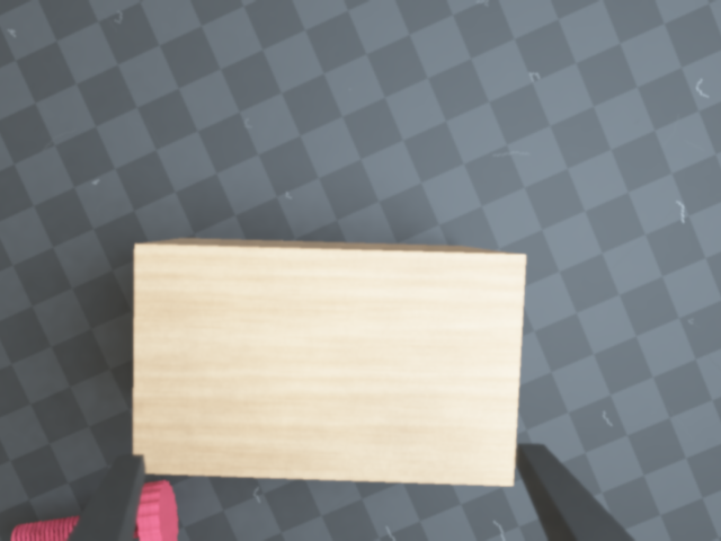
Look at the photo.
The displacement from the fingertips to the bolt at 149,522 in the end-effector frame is 5.0 cm to the left, 8.4 cm down and 6.2 cm forward.
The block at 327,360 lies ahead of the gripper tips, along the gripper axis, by 4.6 cm.
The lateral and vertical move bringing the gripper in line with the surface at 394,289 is 2.0 cm to the right and 0.4 cm up.
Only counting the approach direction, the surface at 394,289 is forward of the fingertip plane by 5.2 cm.
